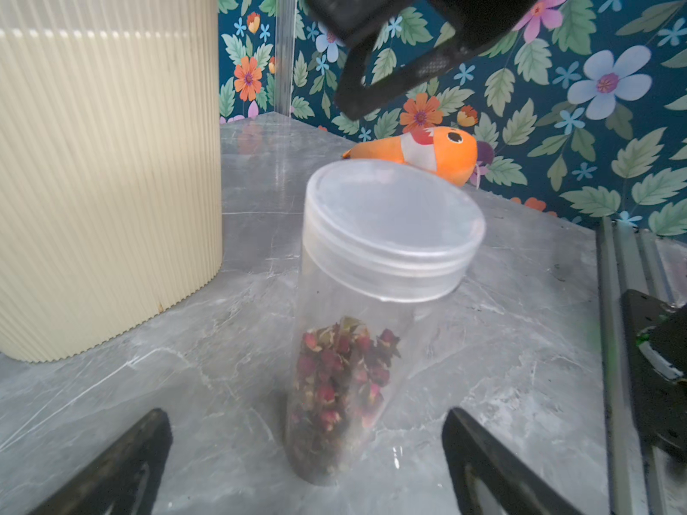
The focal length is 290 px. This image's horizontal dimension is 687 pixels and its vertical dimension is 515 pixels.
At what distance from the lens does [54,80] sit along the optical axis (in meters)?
0.131

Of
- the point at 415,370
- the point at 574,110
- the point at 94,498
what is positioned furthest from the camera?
the point at 574,110

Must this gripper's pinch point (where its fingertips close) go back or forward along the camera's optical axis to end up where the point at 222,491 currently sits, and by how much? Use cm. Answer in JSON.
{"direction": "forward", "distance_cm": 7.3}

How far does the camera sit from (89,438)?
0.558ft

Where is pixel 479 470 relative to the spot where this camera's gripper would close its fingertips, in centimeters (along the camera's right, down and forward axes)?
(4.6, 0.1, -1.5)

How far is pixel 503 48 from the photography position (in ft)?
1.686

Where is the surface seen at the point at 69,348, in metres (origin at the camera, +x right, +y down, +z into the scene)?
(-0.215, 0.067, 0.201)

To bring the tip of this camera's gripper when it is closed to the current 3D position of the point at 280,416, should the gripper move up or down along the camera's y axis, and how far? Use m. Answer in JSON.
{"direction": "down", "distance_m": 0.058}

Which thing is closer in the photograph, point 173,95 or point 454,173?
point 173,95

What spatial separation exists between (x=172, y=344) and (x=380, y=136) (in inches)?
23.94

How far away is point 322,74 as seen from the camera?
2.241 ft

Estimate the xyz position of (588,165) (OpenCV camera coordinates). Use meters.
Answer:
(0.404, -0.143, 0.530)

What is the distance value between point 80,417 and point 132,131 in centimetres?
18.4

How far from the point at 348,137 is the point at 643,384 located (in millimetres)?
639

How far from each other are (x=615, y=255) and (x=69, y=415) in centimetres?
65.3

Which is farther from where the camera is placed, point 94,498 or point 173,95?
point 173,95

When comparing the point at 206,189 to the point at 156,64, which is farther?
the point at 206,189

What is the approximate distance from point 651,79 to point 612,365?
39.7 cm

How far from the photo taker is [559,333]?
0.328 m

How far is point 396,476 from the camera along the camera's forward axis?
0.195 metres

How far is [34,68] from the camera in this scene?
0.405 ft

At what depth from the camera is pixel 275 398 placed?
0.706 ft

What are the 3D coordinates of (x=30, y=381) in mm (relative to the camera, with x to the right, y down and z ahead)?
(-230, 86, 186)

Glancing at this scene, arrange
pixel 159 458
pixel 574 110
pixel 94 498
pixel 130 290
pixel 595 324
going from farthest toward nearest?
pixel 574 110 > pixel 595 324 > pixel 130 290 > pixel 159 458 > pixel 94 498

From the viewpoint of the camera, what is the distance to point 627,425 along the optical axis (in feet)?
0.860

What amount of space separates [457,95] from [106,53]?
1.902 feet

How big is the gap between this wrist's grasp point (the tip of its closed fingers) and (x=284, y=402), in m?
0.136
